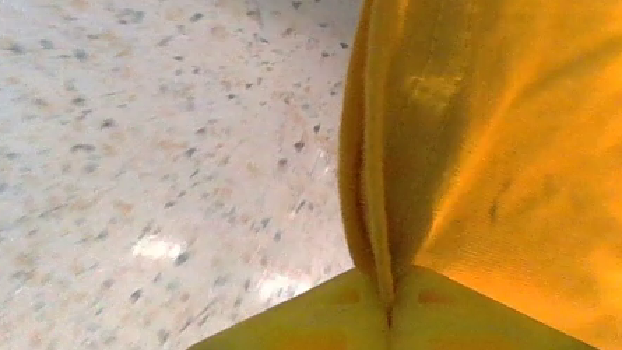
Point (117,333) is 0.0 cm above the floor.
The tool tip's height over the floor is 6.3 cm.
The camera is 14.6 cm above the floor.
